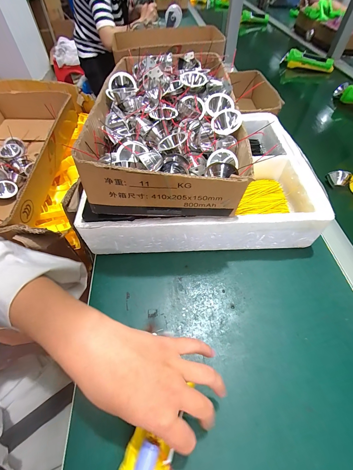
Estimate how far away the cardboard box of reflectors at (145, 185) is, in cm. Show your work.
Opposite edges: (73, 150), (250, 150)
Real size ≈ 31.1 cm
Size in the image = 250 - 73 = 177 px
Focal length ≈ 220 px
Distance = focal length × real size / size in the image = 220 × 31.1 / 177 = 38.7 cm
